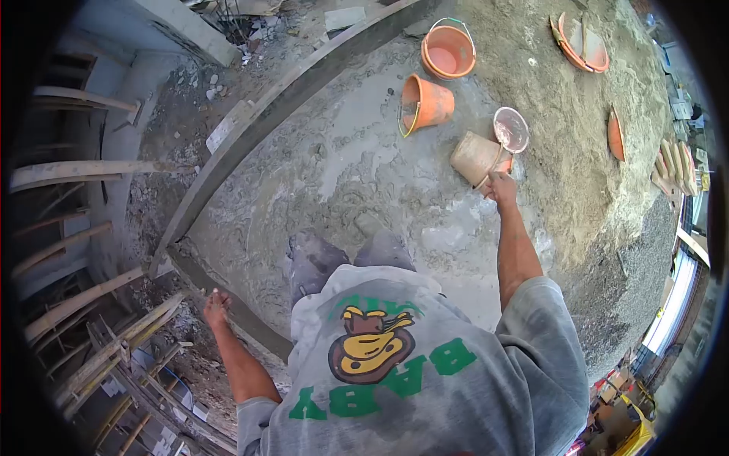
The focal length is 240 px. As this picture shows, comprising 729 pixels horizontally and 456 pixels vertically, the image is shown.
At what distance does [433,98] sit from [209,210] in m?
1.199

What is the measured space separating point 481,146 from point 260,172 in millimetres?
1064

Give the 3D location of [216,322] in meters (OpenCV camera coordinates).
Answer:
(-0.329, 0.208, 0.403)

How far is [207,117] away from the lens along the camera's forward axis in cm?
104.2

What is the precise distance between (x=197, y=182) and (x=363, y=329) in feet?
3.381

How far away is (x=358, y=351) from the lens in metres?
0.260

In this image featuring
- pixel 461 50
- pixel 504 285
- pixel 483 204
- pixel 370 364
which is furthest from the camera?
pixel 483 204

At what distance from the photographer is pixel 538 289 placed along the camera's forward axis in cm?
24.7

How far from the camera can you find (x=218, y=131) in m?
0.900

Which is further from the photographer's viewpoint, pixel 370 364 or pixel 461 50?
pixel 461 50

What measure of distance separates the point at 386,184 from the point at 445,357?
102.2cm

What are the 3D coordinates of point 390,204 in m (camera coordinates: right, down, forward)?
(0.116, -0.116, 1.177)

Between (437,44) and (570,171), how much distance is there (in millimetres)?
1089

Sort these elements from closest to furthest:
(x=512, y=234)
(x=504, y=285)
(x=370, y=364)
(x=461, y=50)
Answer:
(x=370, y=364), (x=504, y=285), (x=512, y=234), (x=461, y=50)

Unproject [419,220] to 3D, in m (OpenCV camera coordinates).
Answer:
(0.269, -0.036, 1.191)

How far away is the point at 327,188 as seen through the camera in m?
1.149

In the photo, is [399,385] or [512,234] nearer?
[399,385]

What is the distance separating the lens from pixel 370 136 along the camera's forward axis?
1.106 meters

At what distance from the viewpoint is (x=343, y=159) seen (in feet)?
3.675

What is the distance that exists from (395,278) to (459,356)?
11.77 inches

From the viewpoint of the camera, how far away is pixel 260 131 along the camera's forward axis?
94.3cm

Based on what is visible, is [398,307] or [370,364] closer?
[370,364]

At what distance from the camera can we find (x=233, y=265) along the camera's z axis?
3.573 ft
